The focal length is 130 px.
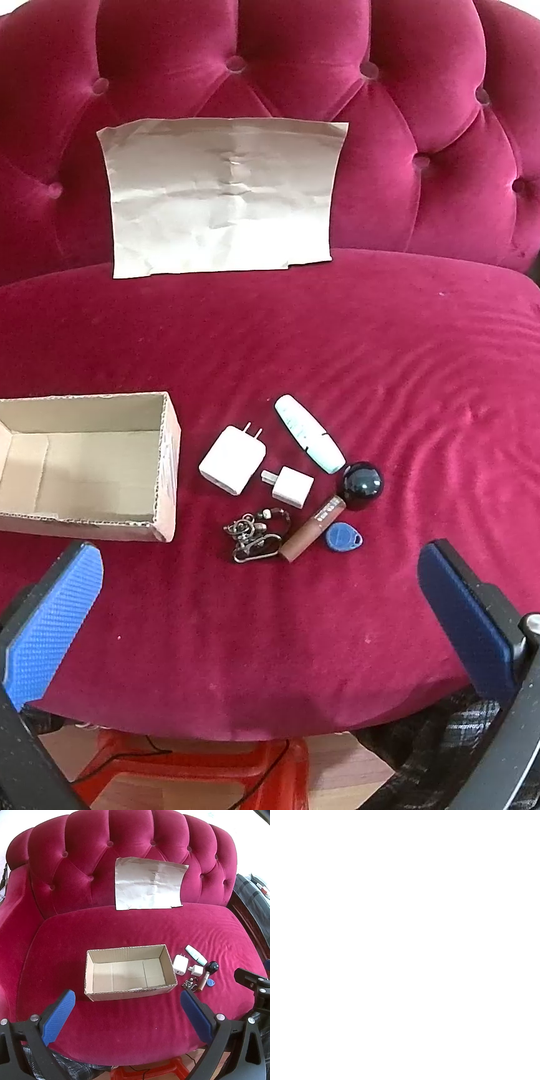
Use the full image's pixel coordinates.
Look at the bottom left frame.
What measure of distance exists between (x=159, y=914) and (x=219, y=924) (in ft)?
1.00

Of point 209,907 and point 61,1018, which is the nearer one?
point 61,1018

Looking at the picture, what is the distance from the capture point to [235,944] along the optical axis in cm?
45.2

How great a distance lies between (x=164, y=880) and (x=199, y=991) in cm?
45.9

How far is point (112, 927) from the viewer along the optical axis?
460mm

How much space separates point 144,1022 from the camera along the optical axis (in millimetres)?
279

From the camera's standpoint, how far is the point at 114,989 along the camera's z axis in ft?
1.07

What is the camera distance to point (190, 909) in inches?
21.82

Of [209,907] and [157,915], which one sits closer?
[157,915]

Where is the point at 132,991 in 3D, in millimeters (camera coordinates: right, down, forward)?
(-5, 102, 267)

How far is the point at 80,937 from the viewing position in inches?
16.89

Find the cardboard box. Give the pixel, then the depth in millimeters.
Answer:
[129, 972], 358 millimeters

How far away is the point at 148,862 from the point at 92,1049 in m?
0.62

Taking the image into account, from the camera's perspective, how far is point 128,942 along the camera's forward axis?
0.42 meters

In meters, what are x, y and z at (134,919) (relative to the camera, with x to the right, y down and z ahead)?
(-0.001, -0.097, 0.490)

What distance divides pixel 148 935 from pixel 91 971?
0.23m

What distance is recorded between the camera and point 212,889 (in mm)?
559
